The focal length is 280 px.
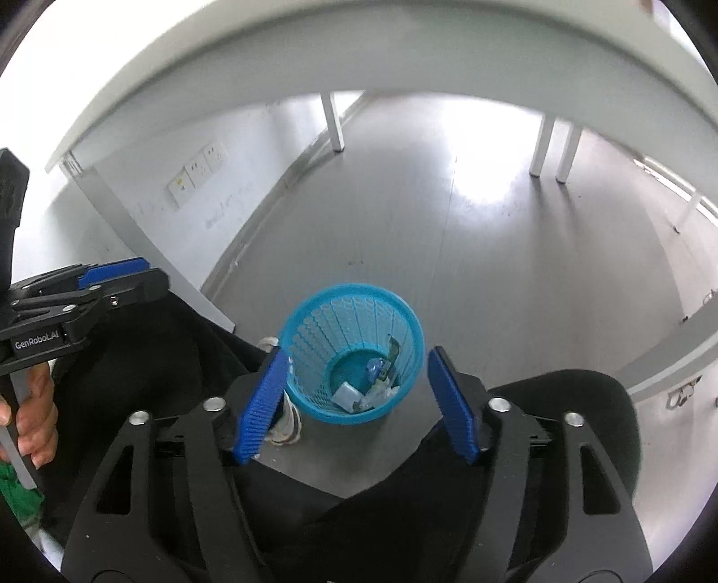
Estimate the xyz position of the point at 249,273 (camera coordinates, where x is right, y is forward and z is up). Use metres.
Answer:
(-0.390, 0.957, 0.041)

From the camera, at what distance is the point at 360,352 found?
2.413ft

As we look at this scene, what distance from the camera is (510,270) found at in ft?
2.66

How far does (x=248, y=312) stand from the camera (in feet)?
2.83

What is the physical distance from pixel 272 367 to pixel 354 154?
1409mm

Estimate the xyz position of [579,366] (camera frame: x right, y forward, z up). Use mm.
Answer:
(657, 590, -241)

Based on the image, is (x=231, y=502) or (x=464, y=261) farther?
(x=464, y=261)

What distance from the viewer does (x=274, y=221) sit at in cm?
110.1

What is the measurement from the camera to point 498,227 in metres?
0.92

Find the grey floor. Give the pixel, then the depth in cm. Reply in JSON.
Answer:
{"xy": [516, 277], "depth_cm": 79.2}

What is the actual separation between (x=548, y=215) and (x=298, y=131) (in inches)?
47.34

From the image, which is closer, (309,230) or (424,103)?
(309,230)

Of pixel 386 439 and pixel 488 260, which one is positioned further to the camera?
pixel 488 260

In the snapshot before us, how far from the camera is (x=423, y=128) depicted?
1.42m

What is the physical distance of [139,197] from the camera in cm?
55.0

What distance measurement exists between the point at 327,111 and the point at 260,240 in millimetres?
720

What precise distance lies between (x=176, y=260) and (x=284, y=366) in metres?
0.83

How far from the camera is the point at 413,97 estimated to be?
5.830 ft
